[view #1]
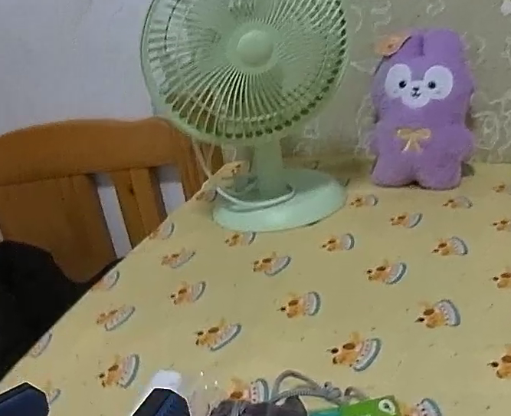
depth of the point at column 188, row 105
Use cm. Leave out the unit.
46.6
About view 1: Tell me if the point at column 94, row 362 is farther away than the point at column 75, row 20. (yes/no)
no
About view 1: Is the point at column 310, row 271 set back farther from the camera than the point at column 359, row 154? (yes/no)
no
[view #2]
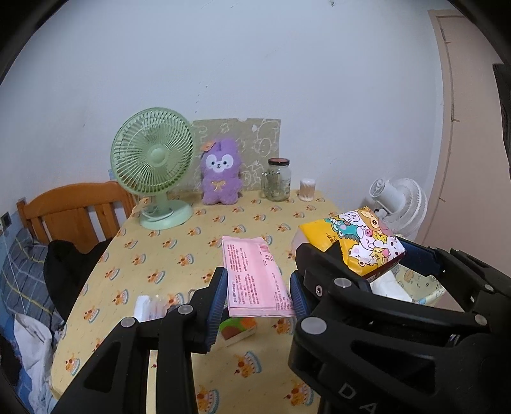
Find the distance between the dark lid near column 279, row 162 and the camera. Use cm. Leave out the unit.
61.0
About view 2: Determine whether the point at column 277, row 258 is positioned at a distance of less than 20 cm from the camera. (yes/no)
no
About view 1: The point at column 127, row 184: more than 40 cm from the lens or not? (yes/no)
yes
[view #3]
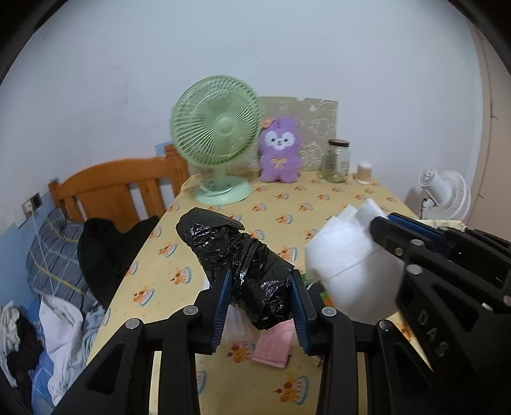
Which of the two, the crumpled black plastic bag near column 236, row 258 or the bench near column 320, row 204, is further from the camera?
bench
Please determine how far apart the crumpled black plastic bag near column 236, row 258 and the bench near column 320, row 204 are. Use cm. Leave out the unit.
41.8
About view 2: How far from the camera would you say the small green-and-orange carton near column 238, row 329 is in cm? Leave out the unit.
23.9
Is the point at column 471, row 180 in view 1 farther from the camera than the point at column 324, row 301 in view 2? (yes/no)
yes
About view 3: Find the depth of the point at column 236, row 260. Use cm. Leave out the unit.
12.2
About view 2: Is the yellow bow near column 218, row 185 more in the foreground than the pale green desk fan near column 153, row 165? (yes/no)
no
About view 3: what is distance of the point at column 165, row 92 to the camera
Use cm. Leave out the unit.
52.8
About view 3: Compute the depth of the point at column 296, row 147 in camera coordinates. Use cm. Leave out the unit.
58.5
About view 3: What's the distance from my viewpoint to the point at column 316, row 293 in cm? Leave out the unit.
9.2
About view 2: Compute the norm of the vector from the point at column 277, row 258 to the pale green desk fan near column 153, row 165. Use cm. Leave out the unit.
34.2
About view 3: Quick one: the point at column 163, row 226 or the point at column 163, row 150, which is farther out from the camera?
point at column 163, row 150
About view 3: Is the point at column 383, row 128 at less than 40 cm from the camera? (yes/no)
no
